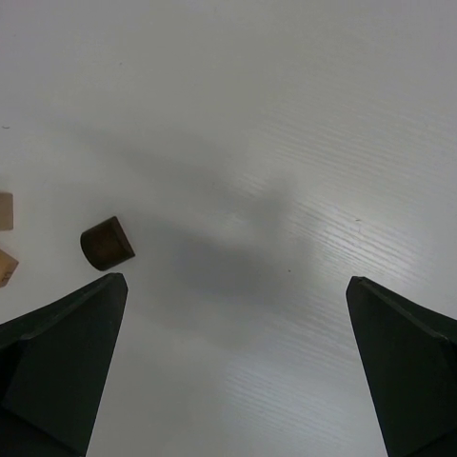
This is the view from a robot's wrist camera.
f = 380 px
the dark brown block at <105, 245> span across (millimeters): 33
